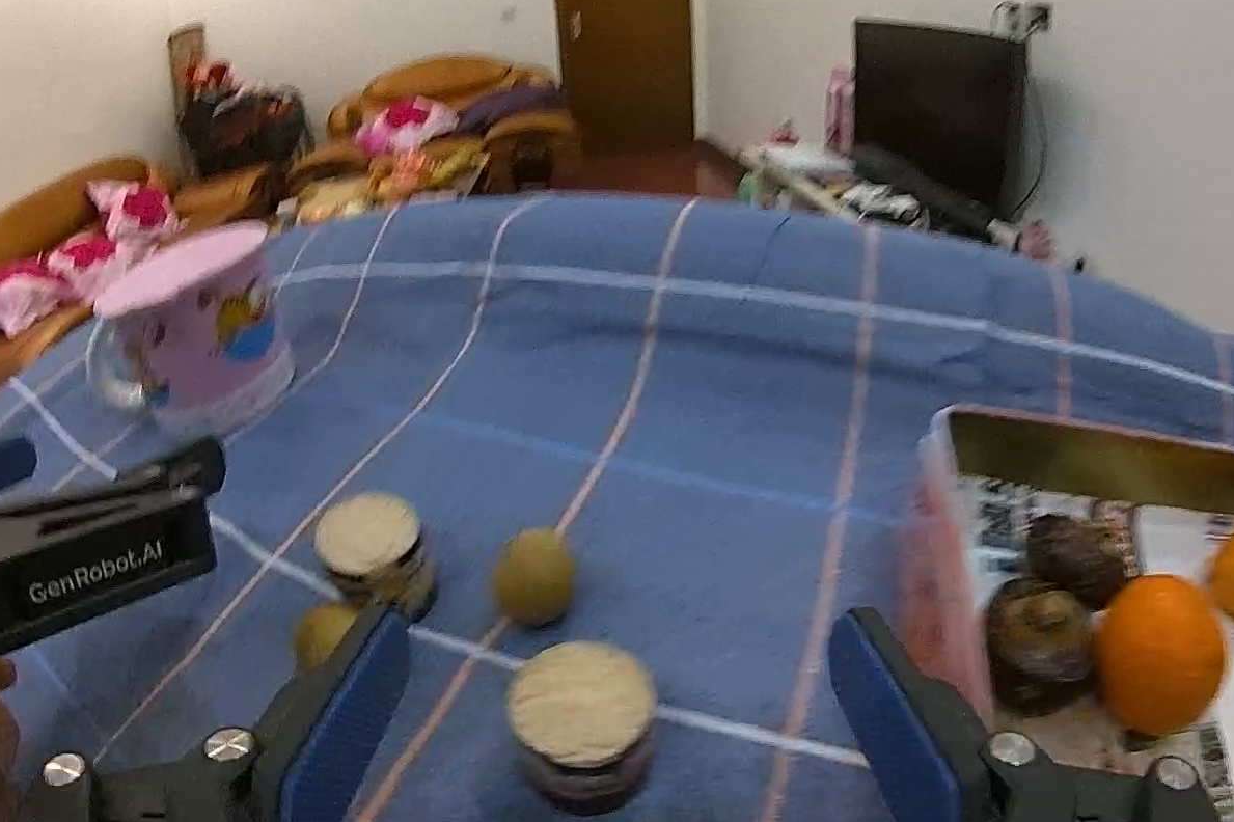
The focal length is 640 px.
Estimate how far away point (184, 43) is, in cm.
295.9
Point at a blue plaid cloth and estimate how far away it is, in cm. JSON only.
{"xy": [714, 390], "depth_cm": 25.7}
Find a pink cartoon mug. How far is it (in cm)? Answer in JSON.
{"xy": [190, 344], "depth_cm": 24.7}
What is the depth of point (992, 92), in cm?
111.4
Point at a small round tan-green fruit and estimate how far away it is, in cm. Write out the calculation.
Pixel: (536, 564)
Edge pixels: (533, 529), (533, 626)
Size in pixels = 626 − 529 = 97 px
Physical size ≈ 2.8 cm
Distance = focal length × physical size / size in pixels = 640 × 2.8 / 97 = 18.5 cm
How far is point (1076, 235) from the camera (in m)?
1.122
